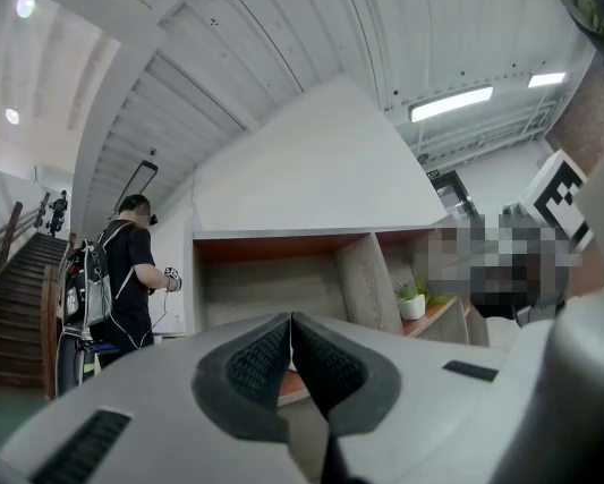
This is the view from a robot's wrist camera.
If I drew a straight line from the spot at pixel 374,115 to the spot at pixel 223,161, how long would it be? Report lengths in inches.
56.7 inches.
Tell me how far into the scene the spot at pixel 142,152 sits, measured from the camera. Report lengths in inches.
51.9 inches.
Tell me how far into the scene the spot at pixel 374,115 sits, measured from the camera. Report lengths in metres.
0.948 metres.
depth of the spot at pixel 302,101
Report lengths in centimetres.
125.8 centimetres.
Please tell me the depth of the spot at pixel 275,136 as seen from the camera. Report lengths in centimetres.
128.4 centimetres.
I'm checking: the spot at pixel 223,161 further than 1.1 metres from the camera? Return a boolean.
True
